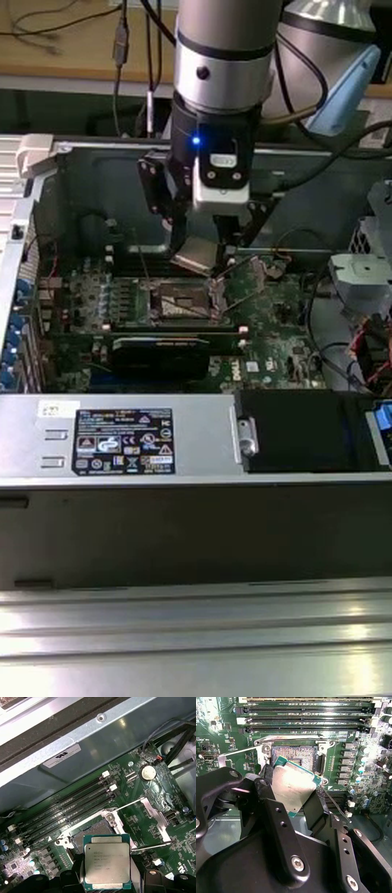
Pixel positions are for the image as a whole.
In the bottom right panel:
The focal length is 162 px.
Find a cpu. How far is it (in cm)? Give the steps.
Location: (295, 780)
Opposite edges: (273, 770), (307, 798)
Size in pixels = √((307 - 273)² + (798 - 770)²) = 44 px
True size ≈ 4.2 cm
Depth = focal length × true size / size in pixels = 162 × 4.2 / 44 = 15.5 cm
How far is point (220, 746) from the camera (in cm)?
20.7
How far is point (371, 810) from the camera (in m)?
0.267
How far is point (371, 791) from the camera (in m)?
0.248
